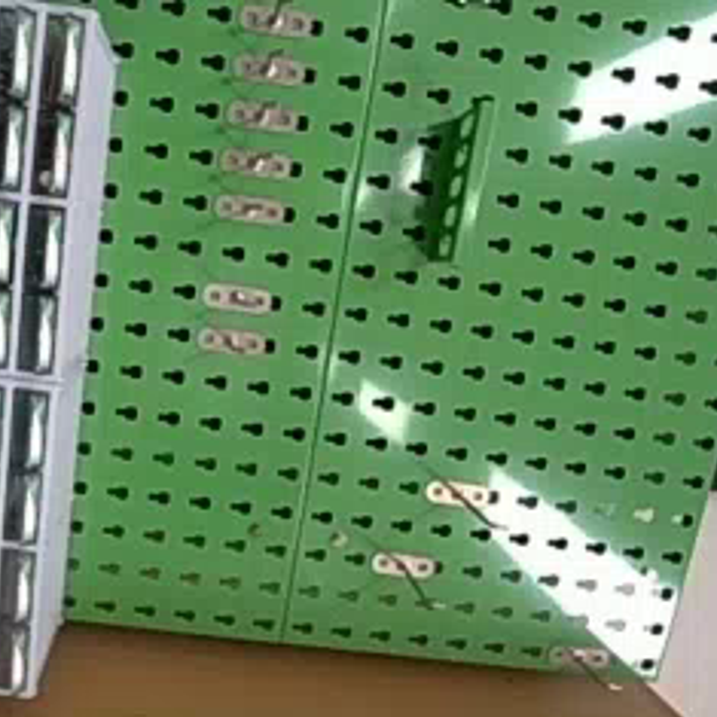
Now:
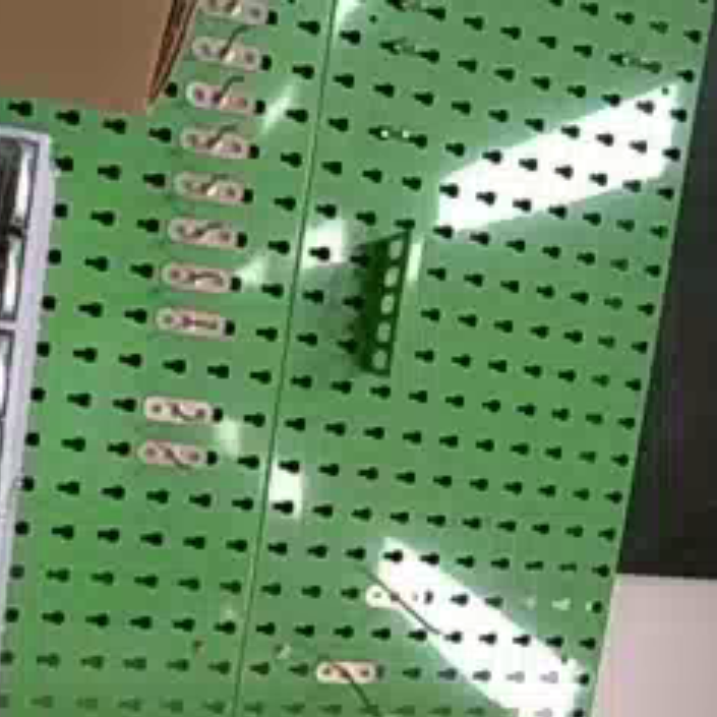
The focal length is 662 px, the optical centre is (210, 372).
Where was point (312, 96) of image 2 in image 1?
out of view
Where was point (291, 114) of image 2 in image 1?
out of view
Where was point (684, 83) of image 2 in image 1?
out of view
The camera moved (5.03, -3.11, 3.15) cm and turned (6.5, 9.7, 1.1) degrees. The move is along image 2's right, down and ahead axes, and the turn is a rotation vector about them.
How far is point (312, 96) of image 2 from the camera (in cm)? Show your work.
In image 1: out of view, so can't triangulate
Depth by eye ~ 75.0 cm
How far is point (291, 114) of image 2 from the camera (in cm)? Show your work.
In image 1: out of view, so can't triangulate
Depth by eye ~ 75.3 cm
